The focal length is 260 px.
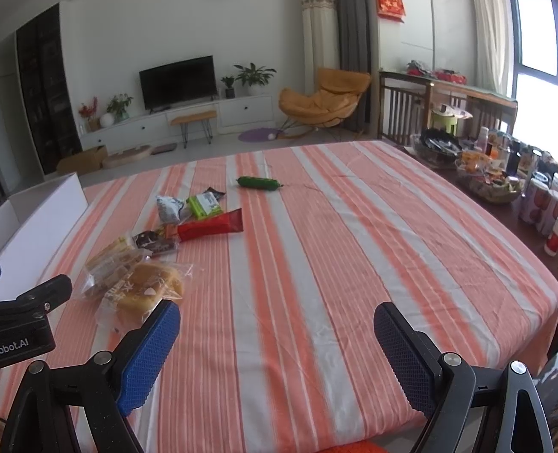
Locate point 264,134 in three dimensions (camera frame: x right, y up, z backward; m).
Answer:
(-0.141, 0.939, -2.568)

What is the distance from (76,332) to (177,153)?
2446 mm

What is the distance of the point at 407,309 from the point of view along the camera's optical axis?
27.3cm

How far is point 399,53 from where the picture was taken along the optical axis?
1943 mm

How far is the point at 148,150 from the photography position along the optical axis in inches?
97.81

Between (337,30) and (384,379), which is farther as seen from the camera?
(337,30)

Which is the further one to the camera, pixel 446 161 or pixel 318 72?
pixel 318 72

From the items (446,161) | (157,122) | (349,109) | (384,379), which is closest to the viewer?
(384,379)

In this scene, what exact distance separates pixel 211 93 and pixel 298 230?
110.10 inches

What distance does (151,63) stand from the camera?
2293 mm

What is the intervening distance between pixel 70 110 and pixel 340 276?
3.508 metres

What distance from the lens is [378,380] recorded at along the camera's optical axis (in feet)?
0.681

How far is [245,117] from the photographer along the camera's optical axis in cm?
271.8

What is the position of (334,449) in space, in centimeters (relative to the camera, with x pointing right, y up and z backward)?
(5.0, -19.2, -16.1)

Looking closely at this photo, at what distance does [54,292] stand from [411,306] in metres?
0.345

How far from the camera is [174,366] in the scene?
0.231 metres

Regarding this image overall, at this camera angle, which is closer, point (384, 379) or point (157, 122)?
point (384, 379)

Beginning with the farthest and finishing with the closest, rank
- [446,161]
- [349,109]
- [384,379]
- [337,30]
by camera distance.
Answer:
1. [337,30]
2. [349,109]
3. [446,161]
4. [384,379]

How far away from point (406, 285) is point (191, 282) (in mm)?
283

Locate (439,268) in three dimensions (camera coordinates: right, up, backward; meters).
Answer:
(0.228, -0.059, -0.319)

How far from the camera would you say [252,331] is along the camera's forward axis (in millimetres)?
268

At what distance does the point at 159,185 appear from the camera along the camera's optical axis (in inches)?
23.65

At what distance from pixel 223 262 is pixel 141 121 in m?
2.850
